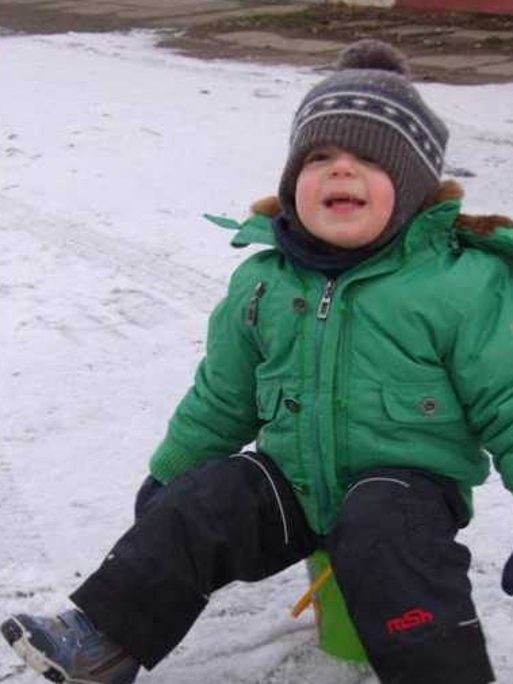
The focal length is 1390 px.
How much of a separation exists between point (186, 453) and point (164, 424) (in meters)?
0.80

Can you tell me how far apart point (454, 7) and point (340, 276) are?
8.42 metres

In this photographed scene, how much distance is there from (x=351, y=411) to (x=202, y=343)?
1581 mm

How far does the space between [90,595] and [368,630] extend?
0.44 m

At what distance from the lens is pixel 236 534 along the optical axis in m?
2.11

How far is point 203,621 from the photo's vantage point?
7.87ft

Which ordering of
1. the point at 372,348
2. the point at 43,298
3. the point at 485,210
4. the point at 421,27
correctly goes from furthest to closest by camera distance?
the point at 421,27 → the point at 485,210 → the point at 43,298 → the point at 372,348

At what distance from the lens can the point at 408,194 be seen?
212 centimetres

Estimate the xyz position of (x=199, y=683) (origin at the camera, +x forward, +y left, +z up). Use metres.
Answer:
(2.21, 0.09, -0.55)

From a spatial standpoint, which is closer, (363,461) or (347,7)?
(363,461)

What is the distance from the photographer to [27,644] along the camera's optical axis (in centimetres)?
205

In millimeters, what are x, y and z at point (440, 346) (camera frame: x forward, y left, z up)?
(2063, -273, -6)

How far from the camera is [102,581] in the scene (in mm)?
2089

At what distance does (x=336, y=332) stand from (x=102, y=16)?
31.2 feet

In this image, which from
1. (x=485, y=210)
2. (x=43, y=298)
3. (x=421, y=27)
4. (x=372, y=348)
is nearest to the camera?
(x=372, y=348)

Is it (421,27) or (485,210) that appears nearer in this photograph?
(485,210)

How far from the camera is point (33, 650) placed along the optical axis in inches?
80.6

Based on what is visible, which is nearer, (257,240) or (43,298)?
(257,240)

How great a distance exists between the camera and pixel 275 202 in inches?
91.6

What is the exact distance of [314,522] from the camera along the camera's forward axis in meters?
2.16

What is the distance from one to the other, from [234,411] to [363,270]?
355 millimetres

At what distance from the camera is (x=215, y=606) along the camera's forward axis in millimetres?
2446

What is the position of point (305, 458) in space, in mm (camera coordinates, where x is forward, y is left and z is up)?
(2131, -75, -179)
